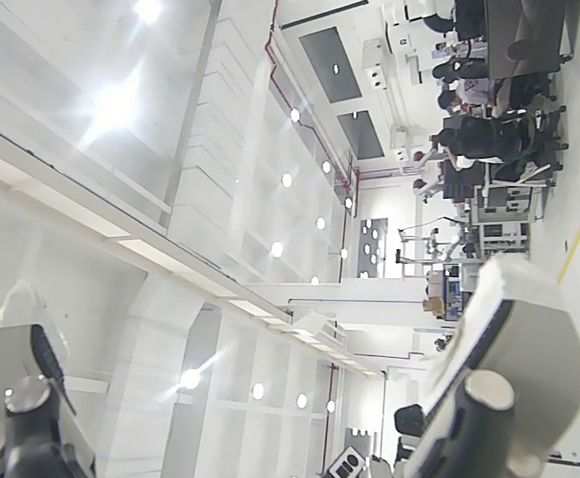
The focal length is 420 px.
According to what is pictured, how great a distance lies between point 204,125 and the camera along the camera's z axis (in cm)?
432.9

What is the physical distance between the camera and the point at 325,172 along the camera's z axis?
6.552 metres

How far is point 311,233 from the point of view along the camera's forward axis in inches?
254.05

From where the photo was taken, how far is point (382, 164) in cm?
639.3

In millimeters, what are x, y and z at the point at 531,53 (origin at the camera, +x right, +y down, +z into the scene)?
(1752, -1352, 3286)

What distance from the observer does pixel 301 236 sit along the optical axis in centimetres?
633.4

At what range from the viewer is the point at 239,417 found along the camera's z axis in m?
4.789

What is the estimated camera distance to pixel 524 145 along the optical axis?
376.8cm

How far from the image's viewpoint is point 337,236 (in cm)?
634.9

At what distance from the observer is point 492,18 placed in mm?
3296

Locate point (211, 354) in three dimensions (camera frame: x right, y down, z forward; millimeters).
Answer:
(-808, 1238, 4438)

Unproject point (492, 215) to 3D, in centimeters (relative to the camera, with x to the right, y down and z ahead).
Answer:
(203.6, -24.3, 451.5)
